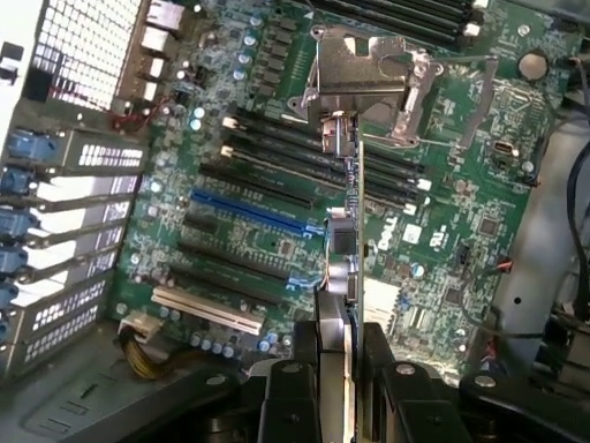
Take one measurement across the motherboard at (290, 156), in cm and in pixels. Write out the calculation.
True span ≈ 28.6 cm
Edges: (154, 118), (520, 221)
Span in pixels = √((520 − 154)² + (221 − 118)²) = 380 px
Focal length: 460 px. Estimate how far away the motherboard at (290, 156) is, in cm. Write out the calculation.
Distance from the camera = focal length × true span ÷ span in pixels = 460 × 28.6 ÷ 380 = 34.6 cm
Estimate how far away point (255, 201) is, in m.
0.345
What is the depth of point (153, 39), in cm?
31.4
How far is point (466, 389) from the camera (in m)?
0.098
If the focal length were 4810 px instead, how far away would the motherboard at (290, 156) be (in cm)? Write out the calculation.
Distance from the camera = focal length × true span ÷ span in pixels = 4810 × 28.6 ÷ 380 = 362.0 cm
